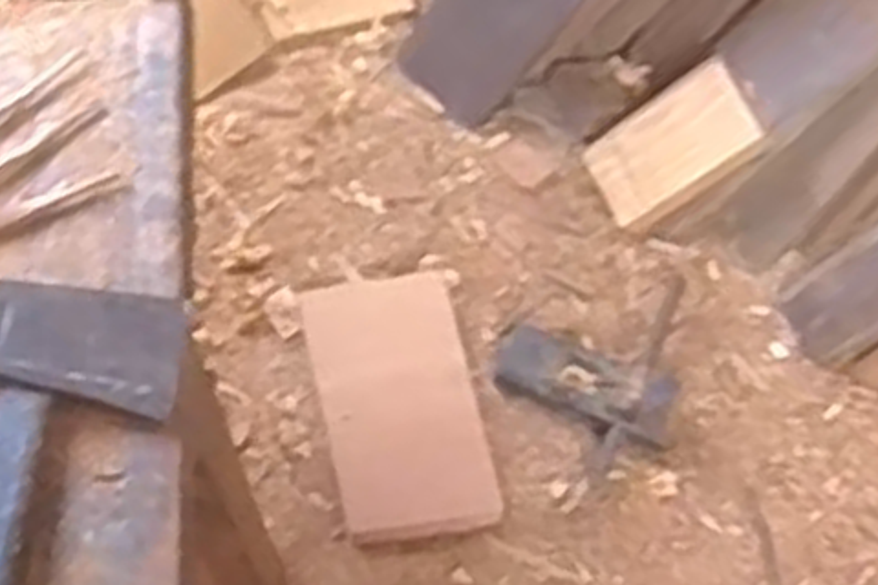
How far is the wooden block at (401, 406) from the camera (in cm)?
138.7
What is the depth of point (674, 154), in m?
1.403
